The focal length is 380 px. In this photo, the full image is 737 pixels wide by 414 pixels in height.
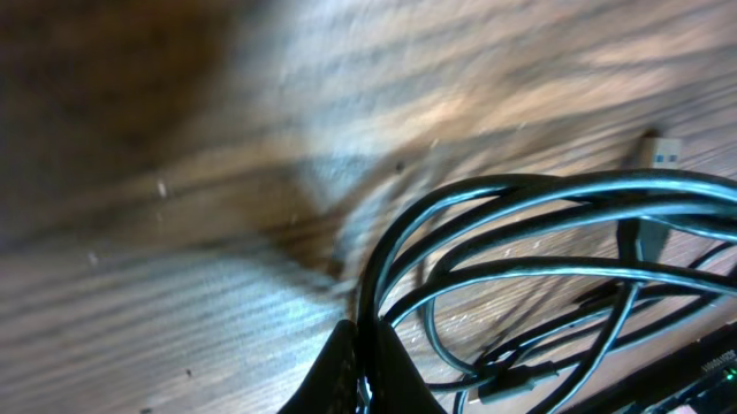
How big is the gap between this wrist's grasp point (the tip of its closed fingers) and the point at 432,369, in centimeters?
7.6

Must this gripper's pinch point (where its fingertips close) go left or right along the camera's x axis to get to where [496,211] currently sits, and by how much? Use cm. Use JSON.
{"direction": "right", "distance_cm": 3.1}

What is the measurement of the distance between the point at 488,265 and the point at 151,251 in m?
0.078

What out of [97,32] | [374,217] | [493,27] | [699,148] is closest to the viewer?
[97,32]

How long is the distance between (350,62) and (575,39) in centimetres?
4.9

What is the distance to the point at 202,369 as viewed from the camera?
10.0 centimetres

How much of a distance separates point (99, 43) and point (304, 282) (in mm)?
63

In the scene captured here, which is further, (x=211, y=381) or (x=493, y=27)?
(x=211, y=381)

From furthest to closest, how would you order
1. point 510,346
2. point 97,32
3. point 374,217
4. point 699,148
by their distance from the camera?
1. point 510,346
2. point 699,148
3. point 374,217
4. point 97,32

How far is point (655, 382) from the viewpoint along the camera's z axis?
372mm

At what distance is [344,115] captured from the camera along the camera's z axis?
0.067m

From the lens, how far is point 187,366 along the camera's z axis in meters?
0.097

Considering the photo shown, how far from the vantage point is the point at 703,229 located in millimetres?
95

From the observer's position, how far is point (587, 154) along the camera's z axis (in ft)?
0.340

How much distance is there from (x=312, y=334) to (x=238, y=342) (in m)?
0.021

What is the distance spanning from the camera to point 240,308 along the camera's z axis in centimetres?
9.0

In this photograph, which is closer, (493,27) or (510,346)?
(493,27)

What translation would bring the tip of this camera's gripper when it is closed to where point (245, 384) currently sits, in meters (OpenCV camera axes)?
(-0.037, 0.020, 0.018)

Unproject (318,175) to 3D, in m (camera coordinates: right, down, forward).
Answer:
(-0.010, -0.006, 0.074)

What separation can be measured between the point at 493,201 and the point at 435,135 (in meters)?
0.023

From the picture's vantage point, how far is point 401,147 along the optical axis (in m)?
0.077

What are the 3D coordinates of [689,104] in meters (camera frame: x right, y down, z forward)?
(0.092, -0.030, 0.107)

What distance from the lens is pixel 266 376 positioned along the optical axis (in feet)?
0.378

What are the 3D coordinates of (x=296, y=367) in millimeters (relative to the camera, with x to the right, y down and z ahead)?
(-23, 51, 118)

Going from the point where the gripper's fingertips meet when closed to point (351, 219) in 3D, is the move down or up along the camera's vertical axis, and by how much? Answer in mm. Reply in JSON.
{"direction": "up", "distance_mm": 31}

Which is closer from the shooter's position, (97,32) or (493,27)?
(97,32)
